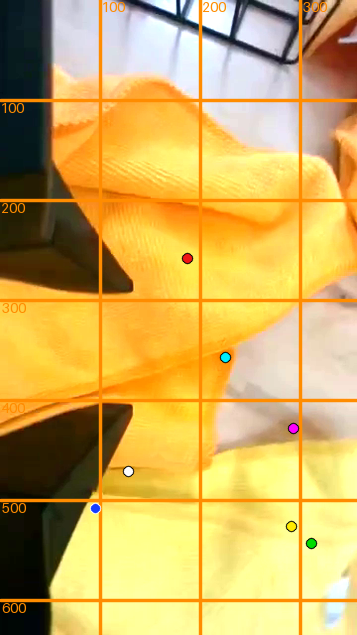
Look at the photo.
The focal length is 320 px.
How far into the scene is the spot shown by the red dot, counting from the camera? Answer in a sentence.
Looking through the camera, the spot shown by the red dot is about 14.0 cm away.
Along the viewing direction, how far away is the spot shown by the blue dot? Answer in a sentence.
From where the picture was taken, the spot shown by the blue dot is about 13.1 cm away.
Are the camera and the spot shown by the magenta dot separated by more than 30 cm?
no
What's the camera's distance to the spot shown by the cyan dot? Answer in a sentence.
The distance between the lens and the spot shown by the cyan dot is 15.1 cm.
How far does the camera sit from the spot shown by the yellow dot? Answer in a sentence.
Judging by eye, the spot shown by the yellow dot is 12.2 cm from the camera.
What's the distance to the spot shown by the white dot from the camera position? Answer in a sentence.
Relative to the camera, the spot shown by the white dot sits at a depth of 13.6 cm.
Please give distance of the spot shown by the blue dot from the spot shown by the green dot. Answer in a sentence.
Measured point to point, the spot shown by the blue dot and the spot shown by the green dot are 8.6 cm apart.
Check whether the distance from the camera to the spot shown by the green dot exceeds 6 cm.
yes
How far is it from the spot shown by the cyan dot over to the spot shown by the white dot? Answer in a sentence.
A string stretched from the spot shown by the cyan dot to the spot shown by the white dot would measure 6.6 cm.
